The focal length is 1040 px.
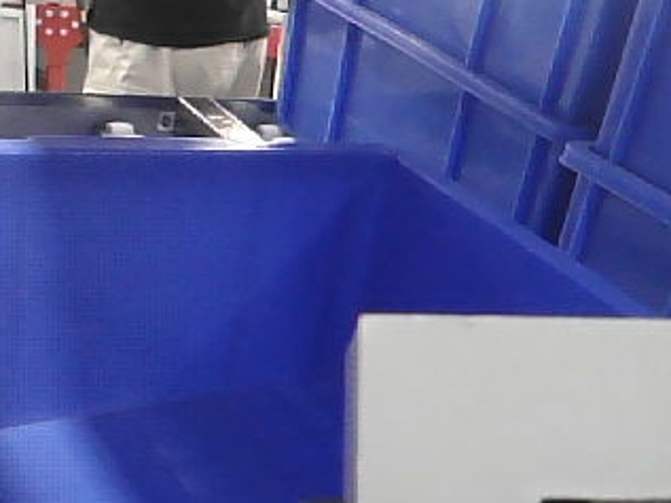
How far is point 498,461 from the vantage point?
0.11m

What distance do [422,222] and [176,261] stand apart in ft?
0.49

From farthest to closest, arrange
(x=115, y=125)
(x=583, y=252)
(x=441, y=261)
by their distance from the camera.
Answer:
(x=115, y=125) > (x=583, y=252) > (x=441, y=261)

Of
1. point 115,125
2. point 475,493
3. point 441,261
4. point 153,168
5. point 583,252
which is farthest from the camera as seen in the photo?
point 115,125

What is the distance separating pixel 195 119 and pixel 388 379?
101.8cm

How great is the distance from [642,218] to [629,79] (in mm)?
100

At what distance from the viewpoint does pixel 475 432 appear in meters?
0.11

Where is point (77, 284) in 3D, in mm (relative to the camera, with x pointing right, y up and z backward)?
(-140, -18, -589)

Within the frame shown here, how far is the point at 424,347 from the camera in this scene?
114 millimetres

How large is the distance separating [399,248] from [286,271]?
0.07m

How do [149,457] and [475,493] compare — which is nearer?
[475,493]

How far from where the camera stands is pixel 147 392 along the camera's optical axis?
0.65 meters

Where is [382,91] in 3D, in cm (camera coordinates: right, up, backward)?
(4.6, 15.6, -102.6)

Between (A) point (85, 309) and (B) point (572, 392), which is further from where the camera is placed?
(A) point (85, 309)

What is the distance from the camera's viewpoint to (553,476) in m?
0.11

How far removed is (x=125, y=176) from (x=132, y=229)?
32 mm

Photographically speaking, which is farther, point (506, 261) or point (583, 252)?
point (583, 252)

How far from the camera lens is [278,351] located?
689 millimetres

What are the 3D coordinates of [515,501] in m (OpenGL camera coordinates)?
(0.020, -0.027, -0.111)

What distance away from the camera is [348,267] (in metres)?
0.69

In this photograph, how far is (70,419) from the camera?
623mm

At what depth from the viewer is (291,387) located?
700mm

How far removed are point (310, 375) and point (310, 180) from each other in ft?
0.48
